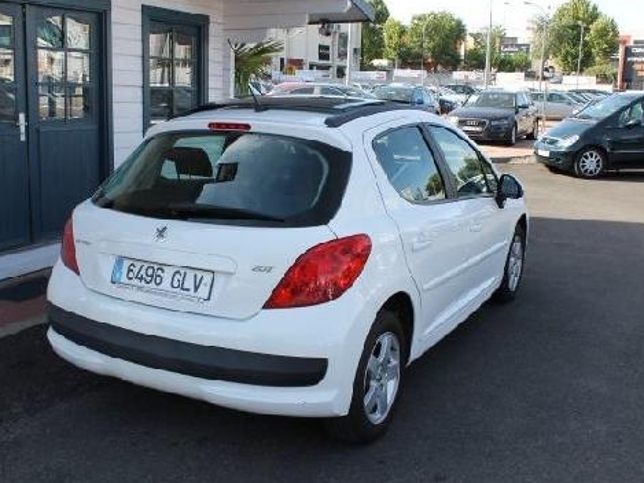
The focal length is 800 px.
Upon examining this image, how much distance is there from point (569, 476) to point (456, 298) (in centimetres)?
147

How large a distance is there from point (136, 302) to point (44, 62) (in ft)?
12.9

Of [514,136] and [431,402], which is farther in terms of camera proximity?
[514,136]

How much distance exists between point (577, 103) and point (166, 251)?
35.9 m

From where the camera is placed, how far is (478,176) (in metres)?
5.57

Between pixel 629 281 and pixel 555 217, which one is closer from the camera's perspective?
pixel 629 281

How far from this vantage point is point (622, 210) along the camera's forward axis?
12.1 metres

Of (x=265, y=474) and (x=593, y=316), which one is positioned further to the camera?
(x=593, y=316)

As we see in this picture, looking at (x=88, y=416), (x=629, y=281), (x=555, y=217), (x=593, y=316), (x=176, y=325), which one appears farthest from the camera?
(x=555, y=217)

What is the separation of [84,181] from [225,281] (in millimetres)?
4437

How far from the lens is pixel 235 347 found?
3.44 m

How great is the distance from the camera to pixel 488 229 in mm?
5473

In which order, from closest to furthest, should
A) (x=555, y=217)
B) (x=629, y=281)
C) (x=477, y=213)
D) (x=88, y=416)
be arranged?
(x=88, y=416) → (x=477, y=213) → (x=629, y=281) → (x=555, y=217)

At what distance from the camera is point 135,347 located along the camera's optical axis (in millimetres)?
3609

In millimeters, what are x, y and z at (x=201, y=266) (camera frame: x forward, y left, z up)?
(3535, 540, -113)

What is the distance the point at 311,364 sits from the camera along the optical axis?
344 cm

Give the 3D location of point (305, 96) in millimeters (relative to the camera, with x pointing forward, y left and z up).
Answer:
(4910, 103, 888)

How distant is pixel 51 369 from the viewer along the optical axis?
187 inches

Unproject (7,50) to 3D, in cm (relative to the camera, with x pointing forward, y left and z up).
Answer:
(642, 256, 156)

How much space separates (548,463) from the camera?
3860 millimetres

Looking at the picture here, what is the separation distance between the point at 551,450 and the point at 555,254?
501 centimetres

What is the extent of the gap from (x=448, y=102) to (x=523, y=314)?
28500 mm

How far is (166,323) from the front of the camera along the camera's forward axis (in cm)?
354
